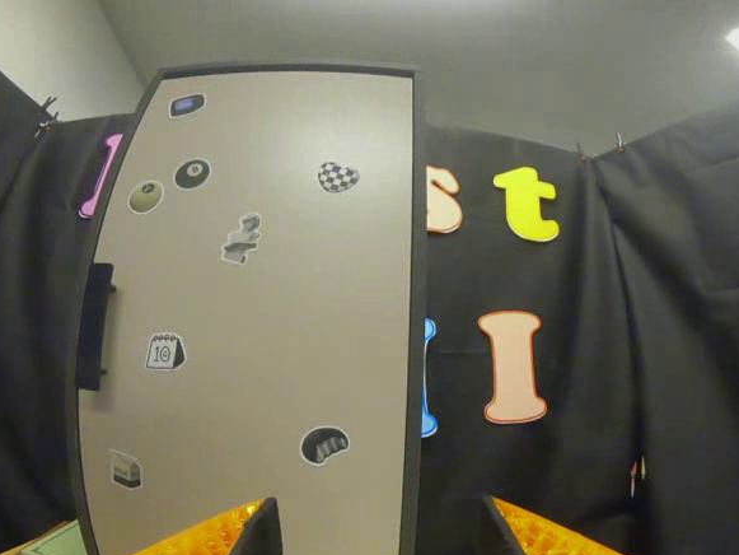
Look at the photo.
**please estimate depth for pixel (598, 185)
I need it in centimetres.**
Around 106 centimetres.

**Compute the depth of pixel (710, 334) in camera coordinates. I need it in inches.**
25 inches.

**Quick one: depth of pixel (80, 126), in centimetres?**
I'd say 107 centimetres.

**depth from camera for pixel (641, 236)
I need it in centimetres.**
87 centimetres, roughly.

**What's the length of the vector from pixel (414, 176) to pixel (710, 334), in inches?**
Looks like 29 inches.

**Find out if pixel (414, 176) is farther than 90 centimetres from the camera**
No

